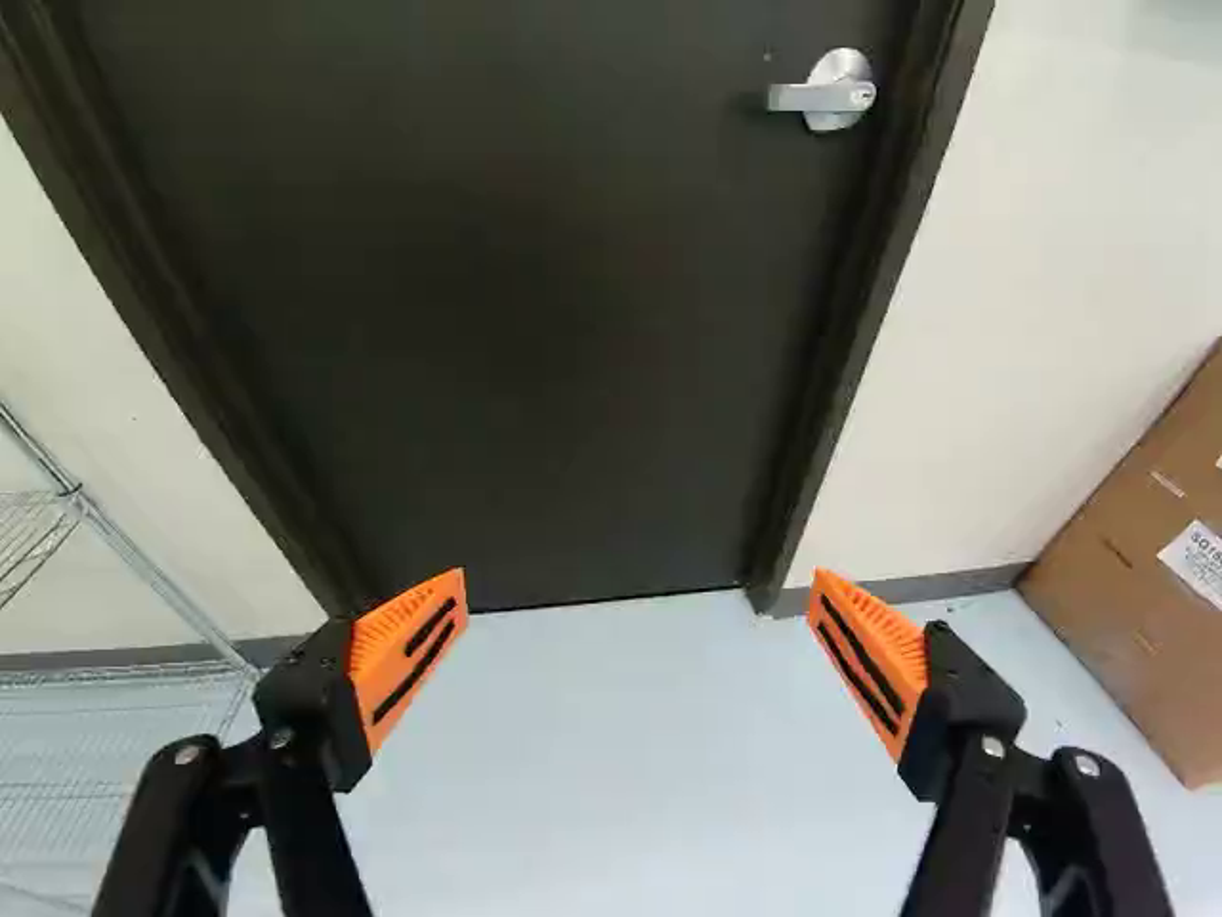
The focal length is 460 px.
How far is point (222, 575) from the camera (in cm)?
88.7
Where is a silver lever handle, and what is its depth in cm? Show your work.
Position in the image: (837, 94)
Edges: (811, 73), (842, 126)
Apparent span = sqrt((842 - 811)^2 + (126 - 73)^2) = 61 px
Real span ≈ 7.1 cm
Depth = focal length * real span / apparent span = 460 * 7.1 / 61 = 53.5 cm
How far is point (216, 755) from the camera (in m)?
0.10
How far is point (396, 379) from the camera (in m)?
0.72
